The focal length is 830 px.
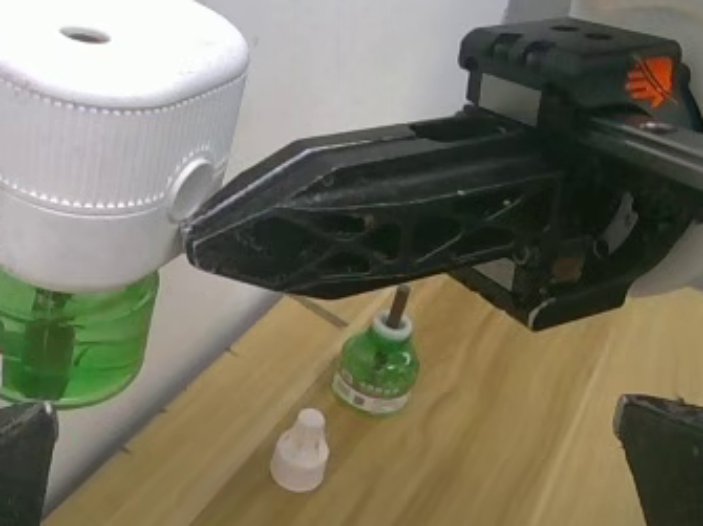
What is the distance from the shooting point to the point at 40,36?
0.14 meters

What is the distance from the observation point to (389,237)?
153 mm

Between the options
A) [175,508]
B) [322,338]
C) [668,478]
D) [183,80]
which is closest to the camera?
[668,478]

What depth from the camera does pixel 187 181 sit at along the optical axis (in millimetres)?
144

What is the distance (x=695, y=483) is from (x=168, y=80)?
0.10m

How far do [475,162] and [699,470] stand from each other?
8.5cm

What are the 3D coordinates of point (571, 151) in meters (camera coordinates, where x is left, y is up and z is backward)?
(-0.041, 0.020, -0.164)

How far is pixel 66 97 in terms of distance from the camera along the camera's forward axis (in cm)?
12.6

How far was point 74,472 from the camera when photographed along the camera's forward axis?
380 millimetres

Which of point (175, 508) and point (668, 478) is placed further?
point (175, 508)

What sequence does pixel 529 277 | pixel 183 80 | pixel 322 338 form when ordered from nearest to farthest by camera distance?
pixel 183 80 → pixel 529 277 → pixel 322 338

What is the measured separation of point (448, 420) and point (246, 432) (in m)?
0.12

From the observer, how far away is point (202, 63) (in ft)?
0.46

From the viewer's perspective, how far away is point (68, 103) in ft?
0.41

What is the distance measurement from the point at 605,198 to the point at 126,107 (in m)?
0.10

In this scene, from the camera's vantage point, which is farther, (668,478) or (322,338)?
(322,338)

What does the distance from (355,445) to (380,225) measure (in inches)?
11.81

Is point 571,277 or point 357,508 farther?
point 357,508

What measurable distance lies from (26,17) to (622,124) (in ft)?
0.34

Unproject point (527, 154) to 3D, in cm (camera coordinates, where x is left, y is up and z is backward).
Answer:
(-3.3, 2.0, -16.4)

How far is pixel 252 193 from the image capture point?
14.7 cm

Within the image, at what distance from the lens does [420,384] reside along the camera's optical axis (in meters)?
0.48

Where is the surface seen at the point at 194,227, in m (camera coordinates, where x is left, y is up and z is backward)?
(0.028, 0.006, -0.146)
